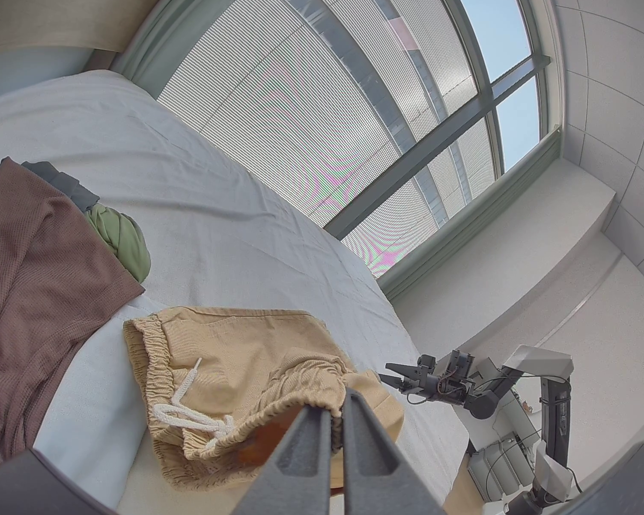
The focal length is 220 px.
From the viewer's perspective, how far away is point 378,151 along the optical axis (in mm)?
1421

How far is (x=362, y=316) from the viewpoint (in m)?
0.854

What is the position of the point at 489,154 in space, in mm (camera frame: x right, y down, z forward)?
(1503, -973, 1617)

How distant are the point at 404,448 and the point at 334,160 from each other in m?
1.457

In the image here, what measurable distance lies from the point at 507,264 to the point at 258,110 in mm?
2371

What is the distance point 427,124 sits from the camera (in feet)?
4.539

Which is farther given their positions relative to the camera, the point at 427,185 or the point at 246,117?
the point at 427,185

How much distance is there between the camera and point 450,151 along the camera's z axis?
1.495 meters

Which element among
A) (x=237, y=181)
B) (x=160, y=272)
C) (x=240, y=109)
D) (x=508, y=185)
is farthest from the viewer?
(x=508, y=185)

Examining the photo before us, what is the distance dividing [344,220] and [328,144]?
55.2 centimetres

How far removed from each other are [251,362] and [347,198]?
1447 millimetres

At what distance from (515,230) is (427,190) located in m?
1.130

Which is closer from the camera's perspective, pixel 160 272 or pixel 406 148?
pixel 160 272

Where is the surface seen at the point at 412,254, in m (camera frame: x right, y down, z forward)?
(0.833, -0.031, 1.941)

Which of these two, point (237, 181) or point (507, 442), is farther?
point (507, 442)

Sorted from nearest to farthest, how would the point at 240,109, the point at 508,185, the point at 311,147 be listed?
the point at 240,109
the point at 311,147
the point at 508,185

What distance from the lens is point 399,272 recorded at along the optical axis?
197.0cm

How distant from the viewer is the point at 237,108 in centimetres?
97.5

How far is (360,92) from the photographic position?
3.649ft

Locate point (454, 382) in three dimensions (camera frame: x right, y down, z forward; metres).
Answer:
(0.300, 0.279, 0.402)

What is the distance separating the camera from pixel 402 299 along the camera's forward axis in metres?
2.232

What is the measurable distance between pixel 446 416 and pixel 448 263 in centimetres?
166.2

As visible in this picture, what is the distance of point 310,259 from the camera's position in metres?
0.855
